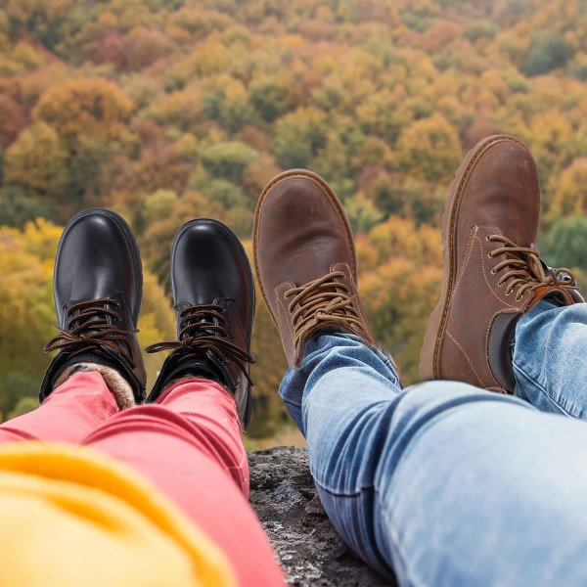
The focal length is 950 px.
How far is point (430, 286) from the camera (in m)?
1.371
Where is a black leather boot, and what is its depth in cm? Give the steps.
Location: (209, 312)
Edge pixels: (205, 218), (243, 426)
Size in pixels = √((243 − 205)² + (426 − 218)²) = 211 px
Actual size ≈ 25.4 cm
Distance from the camera = focal length × actual size / size in pixels = 950 × 25.4 / 211 = 114.4 cm
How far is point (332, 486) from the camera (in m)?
0.722
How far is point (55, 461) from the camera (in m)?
0.574
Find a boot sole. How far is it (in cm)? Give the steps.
Location: (449, 259)
Edge pixels: (424, 379), (478, 142)
Size in pixels = √((478 − 424)² + (379 − 142)²) = 243 px
Actual size ≈ 26.9 cm
Distance from the camera = focal length × actual size / size in pixels = 950 × 26.9 / 243 = 105.2 cm
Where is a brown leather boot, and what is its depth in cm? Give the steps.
Location: (488, 266)
Edge pixels: (471, 382), (510, 137)
Size in pixels = √((510 − 471)² + (382 − 137)²) = 248 px
Actual size ≈ 27.0 cm
Distance from the camera = focal length × actual size / size in pixels = 950 × 27.0 / 248 = 103.4 cm
